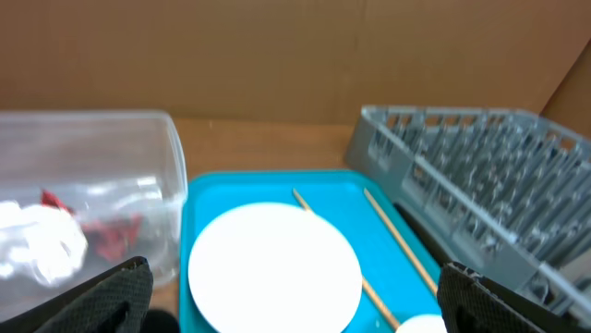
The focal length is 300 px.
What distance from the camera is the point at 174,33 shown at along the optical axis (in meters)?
0.518

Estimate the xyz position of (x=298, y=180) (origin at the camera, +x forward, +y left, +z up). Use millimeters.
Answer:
(482, -4, -21)

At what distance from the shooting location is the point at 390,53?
0.639 meters

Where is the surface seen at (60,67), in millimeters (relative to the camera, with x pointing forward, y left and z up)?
(506, 402, 170)

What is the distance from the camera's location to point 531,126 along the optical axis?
0.687 m

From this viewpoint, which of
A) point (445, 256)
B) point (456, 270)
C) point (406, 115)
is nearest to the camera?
point (456, 270)

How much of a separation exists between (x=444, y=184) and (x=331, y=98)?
35.6 centimetres

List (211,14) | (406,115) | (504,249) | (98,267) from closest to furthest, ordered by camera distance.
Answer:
(98,267) < (504,249) < (211,14) < (406,115)

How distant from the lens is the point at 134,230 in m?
0.266

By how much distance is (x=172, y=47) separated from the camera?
530 mm

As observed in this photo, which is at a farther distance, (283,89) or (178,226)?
(283,89)

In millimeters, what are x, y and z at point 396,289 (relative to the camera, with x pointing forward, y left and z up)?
(348, -117, -143)

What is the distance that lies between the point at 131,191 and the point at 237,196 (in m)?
0.141

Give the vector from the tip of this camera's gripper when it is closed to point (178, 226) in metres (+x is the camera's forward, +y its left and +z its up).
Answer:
(0.191, 0.111, -0.022)

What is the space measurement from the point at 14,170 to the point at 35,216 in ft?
0.420

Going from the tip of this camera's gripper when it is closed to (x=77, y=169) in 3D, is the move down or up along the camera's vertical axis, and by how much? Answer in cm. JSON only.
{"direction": "up", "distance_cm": 3.1}

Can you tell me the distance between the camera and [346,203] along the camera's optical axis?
1.523 feet

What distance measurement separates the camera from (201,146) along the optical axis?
53.0 centimetres

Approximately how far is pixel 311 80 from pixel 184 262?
448 millimetres

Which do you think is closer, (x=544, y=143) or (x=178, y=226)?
(x=178, y=226)

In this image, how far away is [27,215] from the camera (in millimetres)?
281

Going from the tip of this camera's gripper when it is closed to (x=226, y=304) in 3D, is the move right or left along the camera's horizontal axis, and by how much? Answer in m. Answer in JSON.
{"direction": "left", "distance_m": 0.067}

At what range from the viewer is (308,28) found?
56.8 centimetres

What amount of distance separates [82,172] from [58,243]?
0.484ft

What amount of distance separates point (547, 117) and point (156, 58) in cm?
105.0

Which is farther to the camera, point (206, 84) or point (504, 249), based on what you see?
point (206, 84)

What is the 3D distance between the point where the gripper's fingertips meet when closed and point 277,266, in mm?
260
